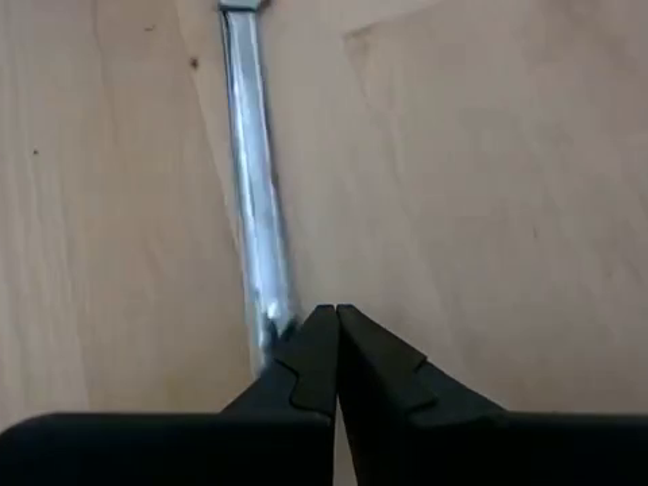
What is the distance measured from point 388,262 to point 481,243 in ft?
0.081

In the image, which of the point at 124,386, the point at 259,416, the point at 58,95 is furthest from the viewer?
the point at 58,95

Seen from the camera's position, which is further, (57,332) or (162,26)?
(162,26)

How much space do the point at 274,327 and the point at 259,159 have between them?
47 mm

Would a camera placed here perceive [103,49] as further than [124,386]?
Yes

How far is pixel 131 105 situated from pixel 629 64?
146mm

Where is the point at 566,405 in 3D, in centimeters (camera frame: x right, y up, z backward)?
(5.6, -3.8, -10.5)

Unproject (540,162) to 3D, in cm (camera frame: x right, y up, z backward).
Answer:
(5.8, 2.2, -12.1)

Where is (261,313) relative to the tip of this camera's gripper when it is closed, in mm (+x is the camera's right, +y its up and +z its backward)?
(-20, 0, -3)

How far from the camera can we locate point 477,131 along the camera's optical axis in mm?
125

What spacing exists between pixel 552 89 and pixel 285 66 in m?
0.077

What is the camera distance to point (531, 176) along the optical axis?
0.395ft

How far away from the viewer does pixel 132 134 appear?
0.130 metres

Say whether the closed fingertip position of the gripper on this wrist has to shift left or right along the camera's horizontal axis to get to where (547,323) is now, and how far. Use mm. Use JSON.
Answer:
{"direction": "right", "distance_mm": 51}

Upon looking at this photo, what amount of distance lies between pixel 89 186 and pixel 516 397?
129 millimetres

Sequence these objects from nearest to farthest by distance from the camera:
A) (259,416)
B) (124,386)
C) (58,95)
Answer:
(259,416) → (124,386) → (58,95)

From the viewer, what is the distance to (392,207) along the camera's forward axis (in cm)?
12.0

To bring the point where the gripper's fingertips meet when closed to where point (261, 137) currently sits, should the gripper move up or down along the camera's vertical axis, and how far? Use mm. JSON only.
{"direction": "up", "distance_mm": 50}

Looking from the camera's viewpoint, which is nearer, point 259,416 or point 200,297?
point 259,416

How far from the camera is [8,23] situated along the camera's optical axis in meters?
0.144

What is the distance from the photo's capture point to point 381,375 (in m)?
0.070

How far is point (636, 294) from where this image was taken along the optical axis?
111mm

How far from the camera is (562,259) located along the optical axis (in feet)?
0.375

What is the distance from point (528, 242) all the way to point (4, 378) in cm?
14.4

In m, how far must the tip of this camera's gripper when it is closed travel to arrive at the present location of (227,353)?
0.030

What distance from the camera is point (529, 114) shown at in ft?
0.411

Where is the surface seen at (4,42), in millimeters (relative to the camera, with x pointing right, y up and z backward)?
(-110, 69, -142)
